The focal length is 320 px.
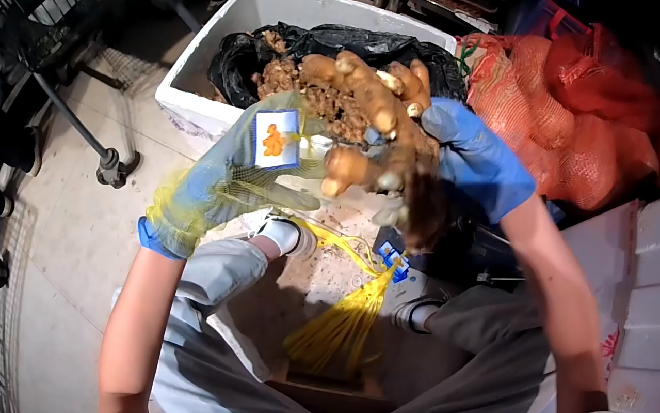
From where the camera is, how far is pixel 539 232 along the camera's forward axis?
25.2cm

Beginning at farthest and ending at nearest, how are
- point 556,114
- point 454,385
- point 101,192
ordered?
point 101,192, point 556,114, point 454,385

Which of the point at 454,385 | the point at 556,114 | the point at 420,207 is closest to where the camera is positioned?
the point at 420,207

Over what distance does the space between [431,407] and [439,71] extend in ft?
1.966

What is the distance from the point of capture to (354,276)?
2.598 feet

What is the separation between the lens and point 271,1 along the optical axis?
0.741m

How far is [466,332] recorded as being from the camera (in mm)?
527

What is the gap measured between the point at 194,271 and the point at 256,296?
25.4 centimetres

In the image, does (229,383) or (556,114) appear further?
(556,114)

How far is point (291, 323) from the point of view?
75.3 cm

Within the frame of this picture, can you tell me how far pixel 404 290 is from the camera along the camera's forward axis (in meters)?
0.785

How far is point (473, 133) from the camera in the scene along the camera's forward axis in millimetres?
231

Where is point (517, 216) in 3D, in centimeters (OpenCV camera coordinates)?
(17.9, 0.8, 26.6)

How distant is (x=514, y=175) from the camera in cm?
25.3

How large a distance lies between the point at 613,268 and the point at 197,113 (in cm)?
86.5

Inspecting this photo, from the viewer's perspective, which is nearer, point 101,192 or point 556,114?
point 556,114

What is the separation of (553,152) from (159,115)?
1.112 m

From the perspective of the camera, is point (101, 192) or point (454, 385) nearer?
point (454, 385)

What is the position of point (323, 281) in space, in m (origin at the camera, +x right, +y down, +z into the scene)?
(-0.015, 0.190, 0.787)

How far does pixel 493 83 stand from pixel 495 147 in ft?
1.295

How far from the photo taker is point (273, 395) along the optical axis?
439mm

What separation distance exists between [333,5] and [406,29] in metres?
0.197

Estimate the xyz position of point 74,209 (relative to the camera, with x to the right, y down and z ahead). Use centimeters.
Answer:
(-81.8, -0.1, 77.2)
